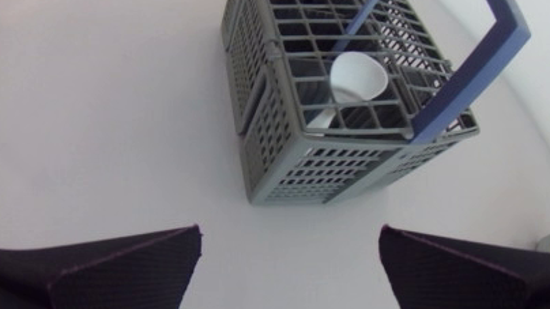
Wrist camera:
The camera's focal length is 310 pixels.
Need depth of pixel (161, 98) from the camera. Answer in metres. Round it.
~0.26 m
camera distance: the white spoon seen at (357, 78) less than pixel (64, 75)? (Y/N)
Y
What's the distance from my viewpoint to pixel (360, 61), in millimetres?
~166 mm
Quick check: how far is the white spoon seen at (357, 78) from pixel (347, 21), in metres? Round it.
~0.05 m
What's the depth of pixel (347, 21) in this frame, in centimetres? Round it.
~19 cm
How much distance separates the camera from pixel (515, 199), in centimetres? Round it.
~35 cm
